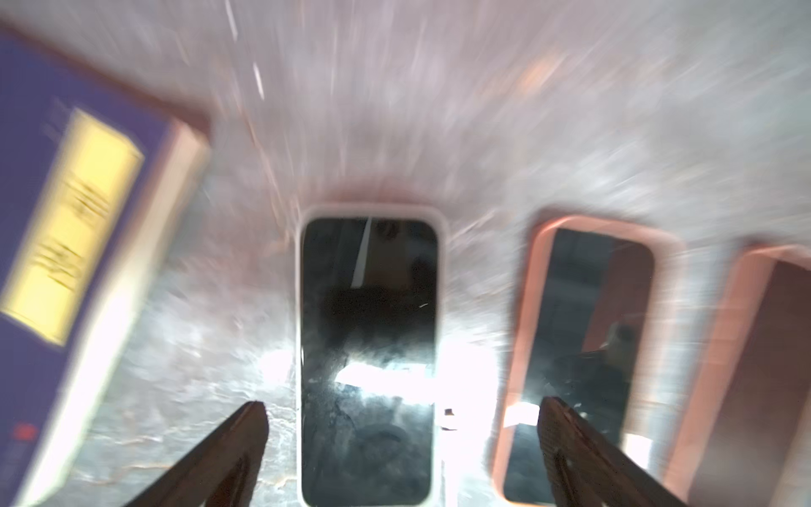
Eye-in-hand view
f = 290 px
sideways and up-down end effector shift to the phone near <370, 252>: 0.016 m left, 0.022 m up
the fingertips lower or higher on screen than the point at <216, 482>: higher
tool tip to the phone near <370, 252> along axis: 0.067 m
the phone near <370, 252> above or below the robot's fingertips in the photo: above
